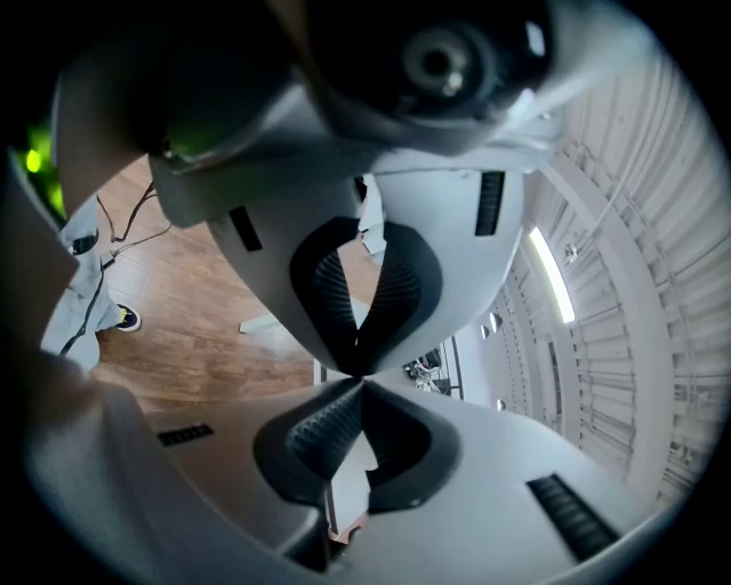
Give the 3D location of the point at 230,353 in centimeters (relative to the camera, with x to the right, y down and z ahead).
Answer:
(-76.2, 36.5, 79.2)

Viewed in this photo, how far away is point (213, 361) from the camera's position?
0.70m

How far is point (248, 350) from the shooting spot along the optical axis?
895mm

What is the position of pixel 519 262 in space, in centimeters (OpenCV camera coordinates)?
(389.4, -67.7, 347.3)

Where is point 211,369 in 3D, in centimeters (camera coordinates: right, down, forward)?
(-80.8, 42.6, 67.8)

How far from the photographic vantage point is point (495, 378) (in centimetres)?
482.2

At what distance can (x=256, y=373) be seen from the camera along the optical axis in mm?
891

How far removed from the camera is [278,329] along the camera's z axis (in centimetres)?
111.6

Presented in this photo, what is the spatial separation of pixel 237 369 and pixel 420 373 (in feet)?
3.67

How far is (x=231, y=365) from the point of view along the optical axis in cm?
77.7

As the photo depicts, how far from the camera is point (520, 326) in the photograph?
140.04 inches

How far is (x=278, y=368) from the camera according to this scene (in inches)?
40.47

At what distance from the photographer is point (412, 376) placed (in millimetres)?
1018
